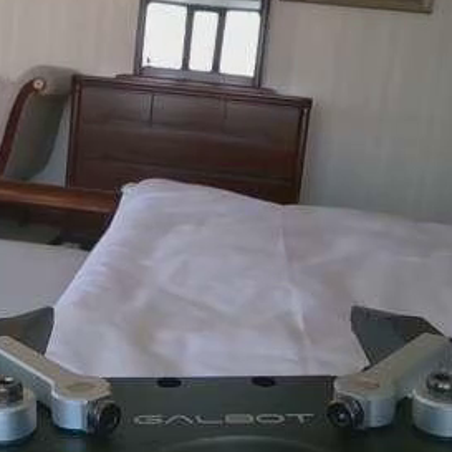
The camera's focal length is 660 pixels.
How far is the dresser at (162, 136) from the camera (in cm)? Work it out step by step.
True span ≈ 109.4 cm
Opposite edges: (71, 129), (303, 147)
Apparent span = √((303 − 71)² + (147 − 129)²) = 233 px
Depth = focal length × true span / apparent span = 660 × 109.4 / 233 = 309.9 cm
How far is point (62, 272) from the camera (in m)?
1.43
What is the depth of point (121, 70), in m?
3.55
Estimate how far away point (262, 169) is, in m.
3.08
